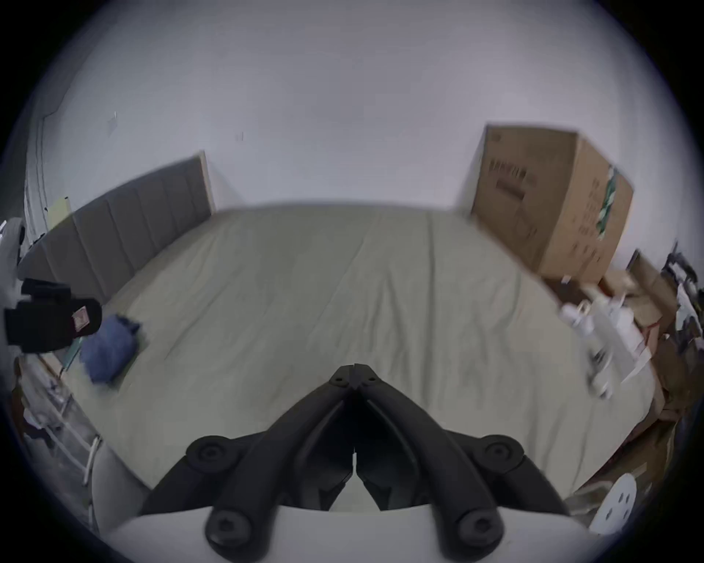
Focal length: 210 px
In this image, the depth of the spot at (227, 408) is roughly 235mm.
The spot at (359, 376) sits 89mm from the camera.
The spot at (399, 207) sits 961mm from the camera.
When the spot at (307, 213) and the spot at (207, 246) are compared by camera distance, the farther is the spot at (307, 213).
